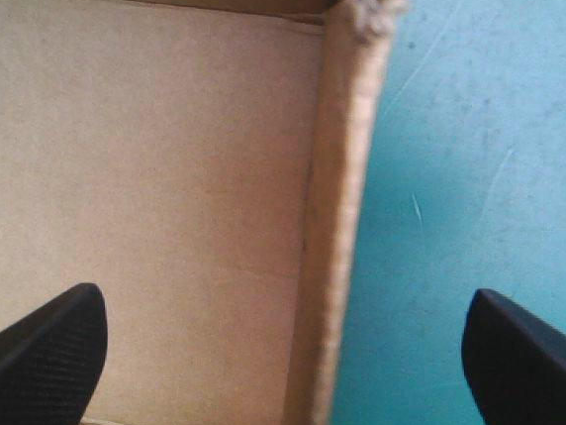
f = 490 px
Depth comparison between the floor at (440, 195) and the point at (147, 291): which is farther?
point at (147, 291)
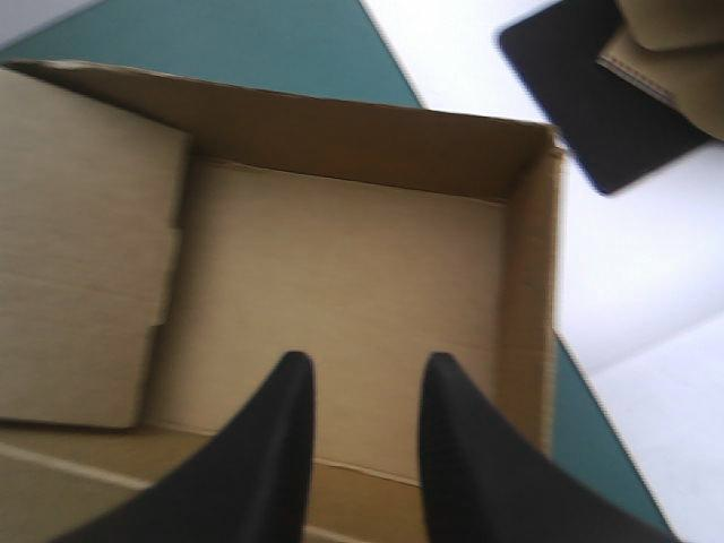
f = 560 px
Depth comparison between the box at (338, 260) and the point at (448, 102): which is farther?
point at (448, 102)
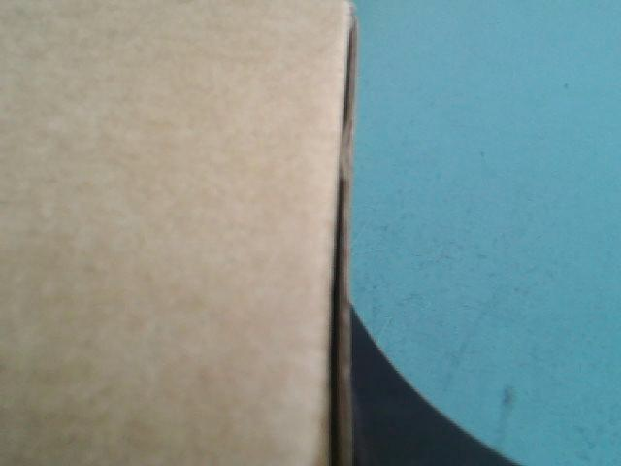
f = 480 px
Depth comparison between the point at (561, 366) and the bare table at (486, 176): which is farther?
bare table at (486, 176)
